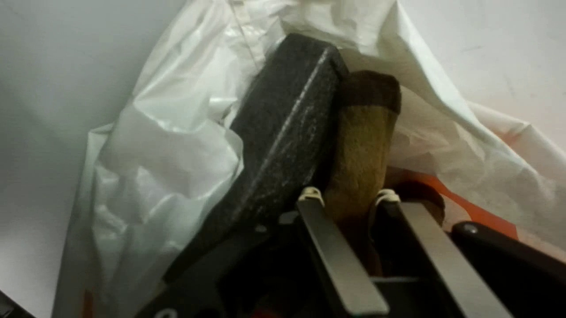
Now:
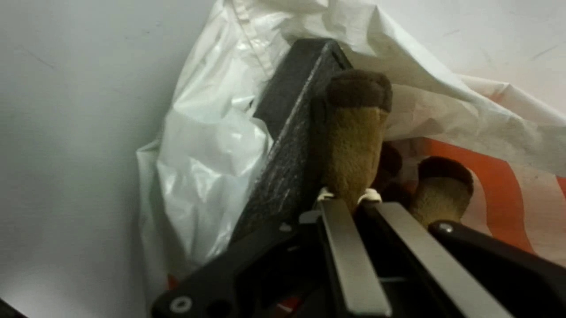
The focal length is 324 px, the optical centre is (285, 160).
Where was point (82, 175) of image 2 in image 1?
[46, 140]
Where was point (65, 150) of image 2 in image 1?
[29, 111]
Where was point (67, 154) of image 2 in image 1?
[31, 115]
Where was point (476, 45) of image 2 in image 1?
[498, 69]
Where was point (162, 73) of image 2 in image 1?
[138, 43]
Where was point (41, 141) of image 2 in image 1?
[5, 97]
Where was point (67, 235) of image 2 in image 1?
[28, 200]
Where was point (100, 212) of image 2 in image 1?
[62, 183]
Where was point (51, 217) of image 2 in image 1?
[12, 179]
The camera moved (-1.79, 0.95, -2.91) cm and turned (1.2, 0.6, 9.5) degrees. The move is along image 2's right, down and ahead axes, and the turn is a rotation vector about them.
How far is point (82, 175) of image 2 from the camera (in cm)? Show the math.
Match in image 1: (46, 140)
Lens distortion: small
With the camera's turn undone = (46, 140) rotated by (-1.2, -0.6, -9.5) degrees = (41, 187)
Disparity in x = 41 - 82 = -41 px
Pixels from centre = 41 - 285 = -244 px
Depth = (focal length * move right - pixels from centre * move ahead) / disparity = (324 * (-1.79) - (-244) * (-2.91)) / (-41) = (-579.96 - 710.04) / (-41) = -1290 / (-41) = 31.5 cm
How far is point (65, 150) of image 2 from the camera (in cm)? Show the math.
Match in image 1: (29, 111)
Lens distortion: small
With the camera's turn undone = (29, 111) rotated by (-1.2, -0.6, -9.5) degrees = (20, 161)
Disparity in x = 20 - 65 = -45 px
Pixels from centre = 20 - 285 = -265 px
Depth = (focal length * move right - pixels from centre * move ahead) / disparity = (324 * (-1.79) - (-265) * (-2.91)) / (-45) = (-579.96 - 771.15) / (-45) = -1351.11 / (-45) = 30.0 cm
